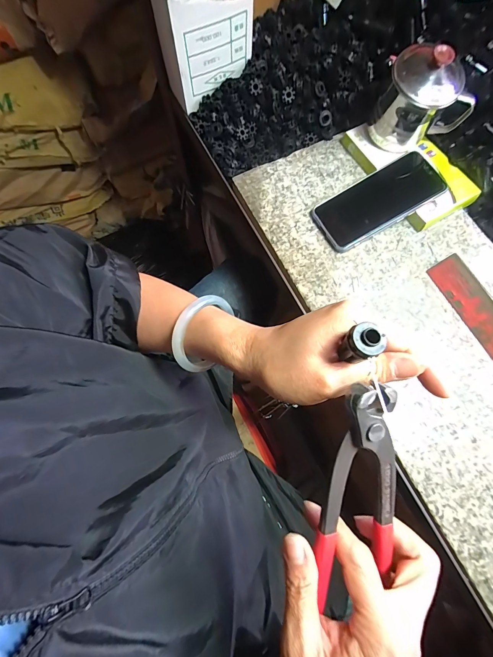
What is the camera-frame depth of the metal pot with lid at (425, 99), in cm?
38.0
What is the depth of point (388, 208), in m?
0.389
